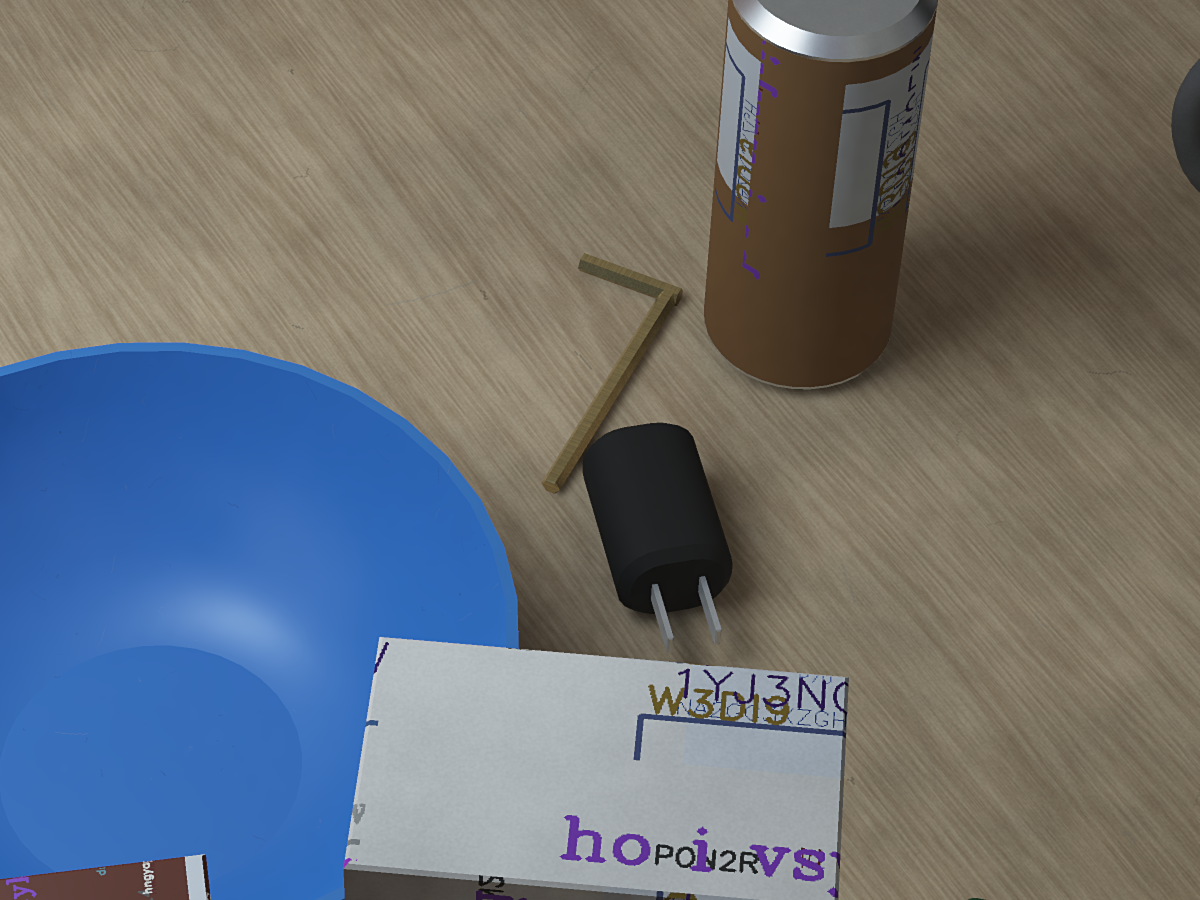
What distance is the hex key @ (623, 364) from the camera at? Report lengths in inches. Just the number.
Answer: 38.4
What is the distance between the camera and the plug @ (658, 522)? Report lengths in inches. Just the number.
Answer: 35.9
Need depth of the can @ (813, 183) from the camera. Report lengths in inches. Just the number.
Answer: 35.8
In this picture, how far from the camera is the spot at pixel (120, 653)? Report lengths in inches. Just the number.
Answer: 35.7
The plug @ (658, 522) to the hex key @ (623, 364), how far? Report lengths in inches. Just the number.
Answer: 3.0
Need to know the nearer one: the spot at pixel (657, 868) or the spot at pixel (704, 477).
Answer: spot at pixel (657, 868)
